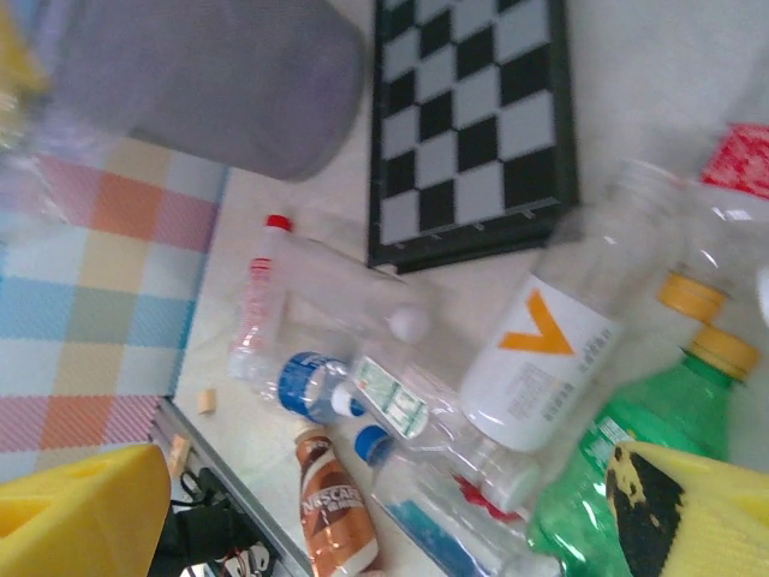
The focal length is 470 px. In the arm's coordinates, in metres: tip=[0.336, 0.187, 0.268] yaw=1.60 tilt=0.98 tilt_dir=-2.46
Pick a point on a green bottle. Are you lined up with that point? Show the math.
Green bottle: pixel (674, 409)
Spot straight below the gripper: (654, 432)
Error right in the picture ~ 0.009 m
Error up in the picture ~ 0.011 m
Picture right, in the arm's axes = (cos(yaw), sin(yaw)) = (cos(1.60), sin(1.60)) = (-0.029, 1.000)
Picture up, in the arm's axes = (-sin(yaw), cos(yaw)) = (-1.000, -0.029)
Move = error right * picture right + error up * picture up = 0.009 * (-0.029, 1.000) + 0.011 * (-1.000, -0.029) = (-0.011, 0.009) m
Goal = tip + move = (0.336, 0.187) + (-0.011, 0.009) = (0.325, 0.196) m
Distance to move = sqrt((-0.011)**2 + 0.009**2) = 0.014 m
Lined up (within 0.02 m)? 0.014 < 0.02, so yes
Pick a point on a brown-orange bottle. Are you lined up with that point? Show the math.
Brown-orange bottle: pixel (343, 547)
Spot straight below the gripper: (654, 432)
Error right in the picture ~ -0.246 m
Error up in the picture ~ -0.094 m
Picture right, in the arm's axes = (cos(yaw), sin(yaw)) = (cos(1.60), sin(1.60)) = (-0.029, 1.000)
Picture up, in the arm's axes = (-sin(yaw), cos(yaw)) = (-1.000, -0.029)
Move = error right * picture right + error up * picture up = -0.246 * (-0.029, 1.000) + (-0.094) * (-1.000, -0.029) = (0.101, -0.243) m
Goal = tip + move = (0.336, 0.187) + (0.101, -0.243) = (0.437, -0.056) m
Distance to move = sqrt(0.101**2 + (-0.243)**2) = 0.263 m
Lined up (within 0.02 m)? 0.263 >= 0.02, so no
